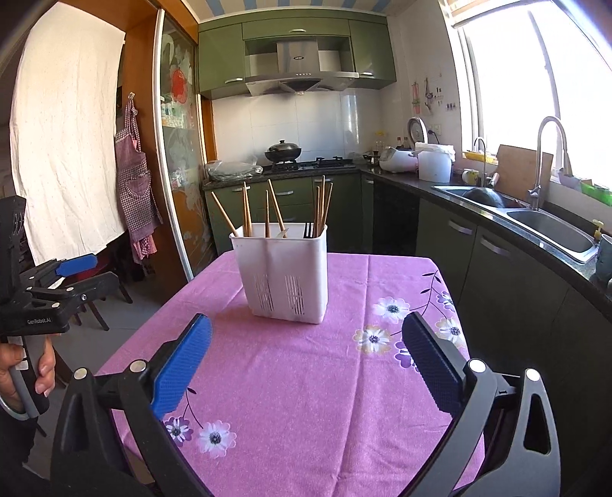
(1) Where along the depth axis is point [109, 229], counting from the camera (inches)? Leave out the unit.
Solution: 38.3
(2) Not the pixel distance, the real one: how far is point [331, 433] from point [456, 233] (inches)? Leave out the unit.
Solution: 32.2
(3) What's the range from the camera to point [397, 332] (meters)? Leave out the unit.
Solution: 0.342
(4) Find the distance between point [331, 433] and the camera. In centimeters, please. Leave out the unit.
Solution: 20.7
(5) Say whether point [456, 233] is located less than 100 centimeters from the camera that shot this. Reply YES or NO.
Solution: YES
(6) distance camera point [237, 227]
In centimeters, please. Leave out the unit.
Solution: 189.3
